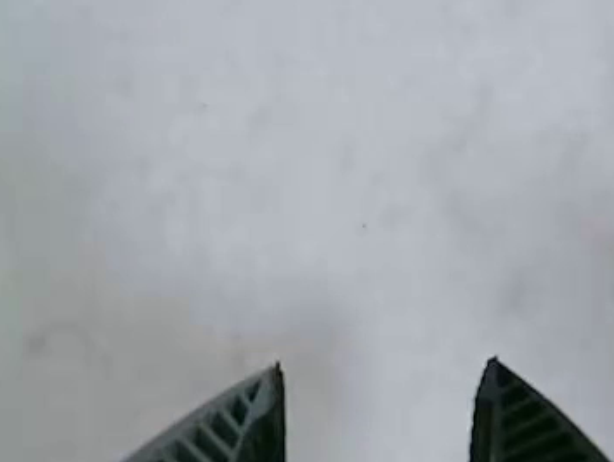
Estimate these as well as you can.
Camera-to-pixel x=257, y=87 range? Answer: Roughly 8 in
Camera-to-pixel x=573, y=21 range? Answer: Roughly 7 in
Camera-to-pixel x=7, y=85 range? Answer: Roughly 9 in
